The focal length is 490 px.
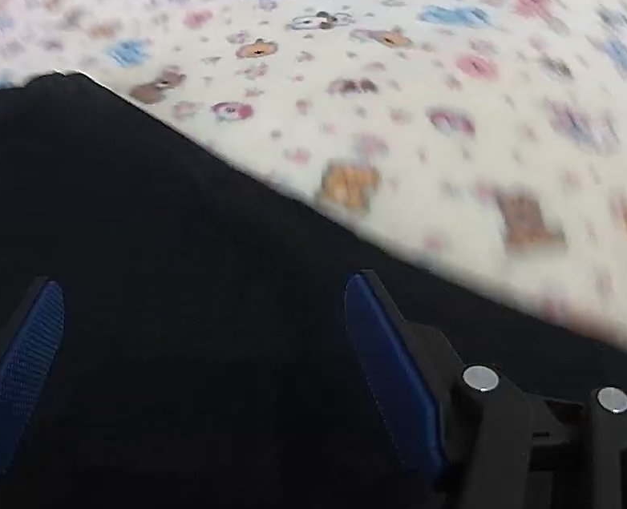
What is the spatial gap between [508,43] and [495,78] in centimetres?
3.9

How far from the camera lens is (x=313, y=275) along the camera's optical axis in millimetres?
203

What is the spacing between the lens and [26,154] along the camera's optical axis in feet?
0.783

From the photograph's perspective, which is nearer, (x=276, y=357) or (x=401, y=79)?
(x=276, y=357)

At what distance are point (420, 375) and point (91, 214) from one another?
194mm

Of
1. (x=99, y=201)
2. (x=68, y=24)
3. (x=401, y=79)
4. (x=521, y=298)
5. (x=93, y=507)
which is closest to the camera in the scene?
(x=93, y=507)

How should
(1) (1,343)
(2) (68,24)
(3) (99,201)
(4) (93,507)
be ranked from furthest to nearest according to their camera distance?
(2) (68,24)
(3) (99,201)
(4) (93,507)
(1) (1,343)

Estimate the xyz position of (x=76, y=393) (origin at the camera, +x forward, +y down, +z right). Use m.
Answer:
(0.180, 0.061, -0.092)

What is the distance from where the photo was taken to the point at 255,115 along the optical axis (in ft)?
0.890

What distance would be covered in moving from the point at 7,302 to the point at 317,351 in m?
0.144

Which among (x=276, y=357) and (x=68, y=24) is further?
(x=68, y=24)

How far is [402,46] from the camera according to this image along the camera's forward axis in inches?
11.54

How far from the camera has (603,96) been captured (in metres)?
0.248

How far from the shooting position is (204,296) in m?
0.202

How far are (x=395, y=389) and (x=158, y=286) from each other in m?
0.140

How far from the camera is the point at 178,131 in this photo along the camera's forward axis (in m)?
0.271

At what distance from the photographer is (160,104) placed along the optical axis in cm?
28.8

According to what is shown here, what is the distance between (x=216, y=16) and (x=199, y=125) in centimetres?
12.8

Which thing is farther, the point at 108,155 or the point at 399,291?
the point at 108,155

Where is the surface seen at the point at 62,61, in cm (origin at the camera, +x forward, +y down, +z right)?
(33.7, -15.2, -20.0)

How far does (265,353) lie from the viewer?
0.188 metres

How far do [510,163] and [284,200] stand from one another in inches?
4.55

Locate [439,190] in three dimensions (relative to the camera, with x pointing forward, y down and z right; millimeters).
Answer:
(230, -28, 61)
